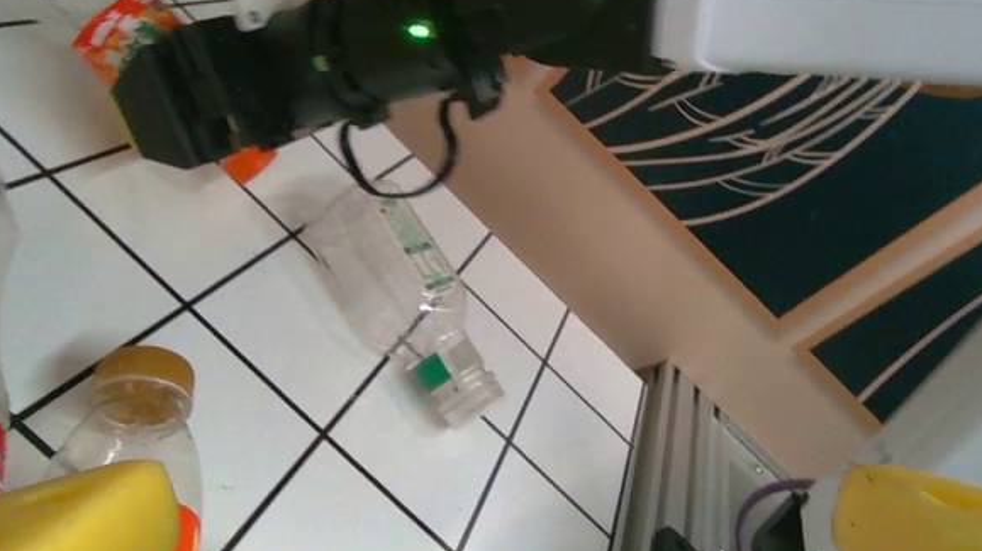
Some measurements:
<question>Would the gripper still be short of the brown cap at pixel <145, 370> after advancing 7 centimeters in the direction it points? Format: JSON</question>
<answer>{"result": true}</answer>
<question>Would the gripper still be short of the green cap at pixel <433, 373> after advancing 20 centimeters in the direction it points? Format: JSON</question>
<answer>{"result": true}</answer>
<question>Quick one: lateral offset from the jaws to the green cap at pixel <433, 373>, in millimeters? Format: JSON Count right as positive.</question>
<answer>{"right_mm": -40}</answer>
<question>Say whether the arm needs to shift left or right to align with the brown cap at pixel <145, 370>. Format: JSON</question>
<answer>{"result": "left"}</answer>
